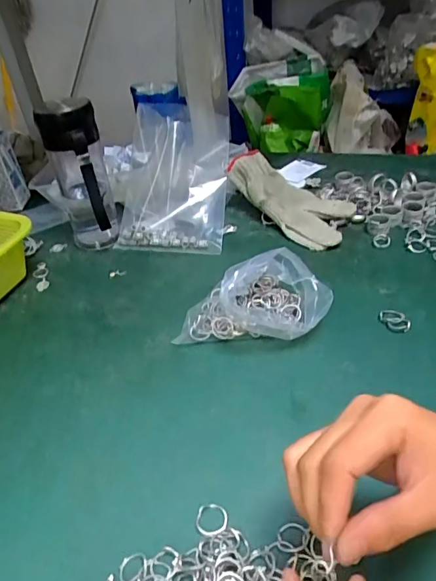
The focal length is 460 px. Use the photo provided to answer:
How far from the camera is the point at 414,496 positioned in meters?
0.209

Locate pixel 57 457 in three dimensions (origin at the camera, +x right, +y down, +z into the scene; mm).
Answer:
(-132, 138, 380)

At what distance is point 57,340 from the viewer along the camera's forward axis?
48.7 centimetres

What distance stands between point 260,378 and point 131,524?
16.0 cm

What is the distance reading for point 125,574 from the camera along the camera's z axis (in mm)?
299

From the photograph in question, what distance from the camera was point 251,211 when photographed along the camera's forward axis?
64.7 cm

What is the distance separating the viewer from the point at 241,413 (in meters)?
0.396

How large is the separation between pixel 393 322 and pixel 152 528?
288 millimetres

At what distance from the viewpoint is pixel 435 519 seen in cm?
20.6

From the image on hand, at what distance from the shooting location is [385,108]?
1.529 m

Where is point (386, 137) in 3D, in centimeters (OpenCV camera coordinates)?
(59.6, -54.3, 162.9)

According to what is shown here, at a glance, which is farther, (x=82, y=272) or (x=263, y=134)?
(x=263, y=134)

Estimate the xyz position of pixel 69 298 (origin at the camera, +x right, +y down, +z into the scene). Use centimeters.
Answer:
(-17.5, 0.9, 54.4)

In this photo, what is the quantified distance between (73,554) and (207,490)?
10.0 cm

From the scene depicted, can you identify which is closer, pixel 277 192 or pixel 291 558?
pixel 291 558

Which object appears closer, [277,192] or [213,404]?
[213,404]

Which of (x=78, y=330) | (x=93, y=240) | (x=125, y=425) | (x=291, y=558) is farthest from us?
(x=93, y=240)

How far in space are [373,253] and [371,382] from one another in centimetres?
20.9

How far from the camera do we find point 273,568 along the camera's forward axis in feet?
0.947

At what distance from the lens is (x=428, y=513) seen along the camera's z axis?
0.677 ft

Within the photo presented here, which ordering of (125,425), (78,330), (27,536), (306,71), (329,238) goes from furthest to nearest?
(306,71) > (329,238) > (78,330) > (125,425) > (27,536)

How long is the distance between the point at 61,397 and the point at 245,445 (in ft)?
0.587

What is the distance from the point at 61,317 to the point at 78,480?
20.8 centimetres
